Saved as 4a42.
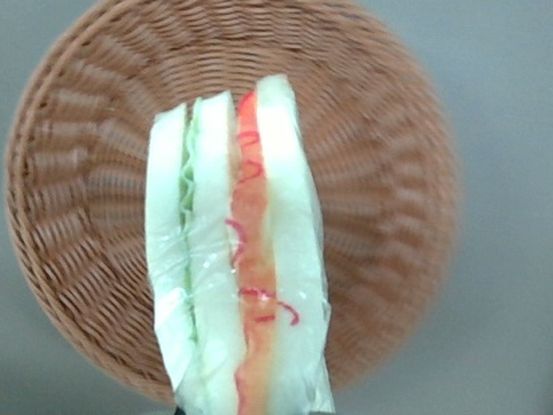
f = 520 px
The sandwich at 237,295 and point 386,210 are 25 centimeters apart.
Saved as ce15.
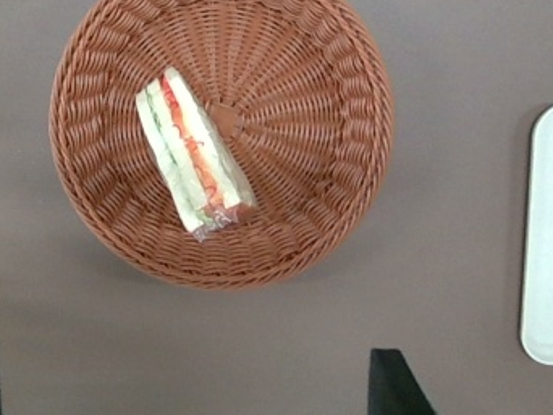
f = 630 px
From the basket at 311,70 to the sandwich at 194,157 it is 15 centimeters.
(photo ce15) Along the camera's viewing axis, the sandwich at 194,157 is 49 centimeters out.
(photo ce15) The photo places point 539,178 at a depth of 62 centimeters.
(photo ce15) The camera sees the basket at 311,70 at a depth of 56 centimeters.
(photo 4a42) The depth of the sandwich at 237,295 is 13 centimeters.
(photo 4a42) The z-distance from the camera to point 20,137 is 34 centimeters.
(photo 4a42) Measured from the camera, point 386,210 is 37 centimeters away.
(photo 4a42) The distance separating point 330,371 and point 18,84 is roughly 31 centimeters.
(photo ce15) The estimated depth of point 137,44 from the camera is 55 centimeters.
